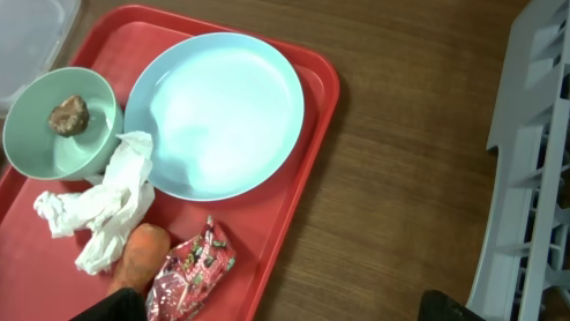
Prompt: Which is the closer of the two, pixel x=529, y=218 or pixel x=64, y=291?
Response: pixel x=529, y=218

Prompt: I want to know how far pixel x=132, y=159 is from the camera. Roughly is fine.
Response: 0.33 metres

Prompt: Estimate how far from the lens pixel x=175, y=318 is. Roughly is fine.
Response: 0.32 metres

Prompt: Estimate depth: pixel x=267, y=203. Roughly is fine.
Response: 0.36 metres

Prompt: Range to pixel x=169, y=291? Roughly is fine.
Response: 0.33 metres

Prompt: What depth would a depth sensor at the camera report for pixel x=219, y=249? Roughly is fine.
Response: 0.33 metres

